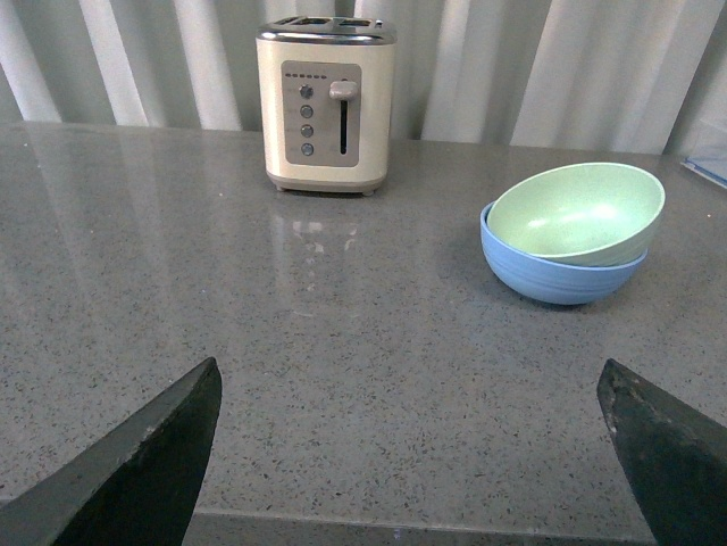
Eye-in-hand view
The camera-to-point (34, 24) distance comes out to 73.3 centimeters.
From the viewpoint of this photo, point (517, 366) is 32.0 centimeters away.
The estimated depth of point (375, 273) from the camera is 41.7 centimeters.
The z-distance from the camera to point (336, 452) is 25.7 centimeters.
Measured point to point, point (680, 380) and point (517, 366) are 11.4 centimeters apart.
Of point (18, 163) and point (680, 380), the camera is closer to point (680, 380).
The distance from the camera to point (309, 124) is 50.1 centimeters.
